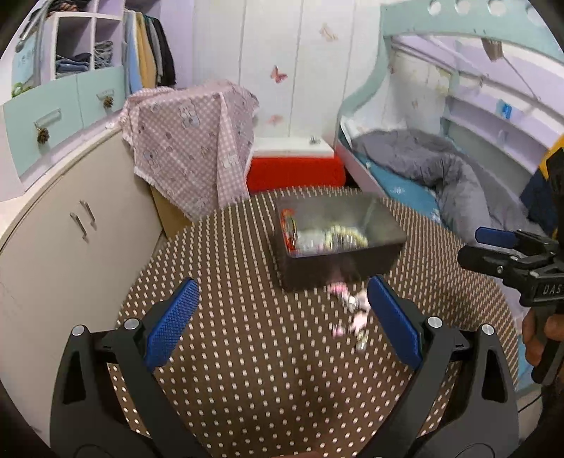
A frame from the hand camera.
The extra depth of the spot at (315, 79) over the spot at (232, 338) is 115.7cm.
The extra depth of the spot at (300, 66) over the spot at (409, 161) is 19.2cm.
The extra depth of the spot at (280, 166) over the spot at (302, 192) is 99.2cm.
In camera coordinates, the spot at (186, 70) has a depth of 111.0cm.
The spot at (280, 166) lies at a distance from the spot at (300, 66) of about 76.3cm.
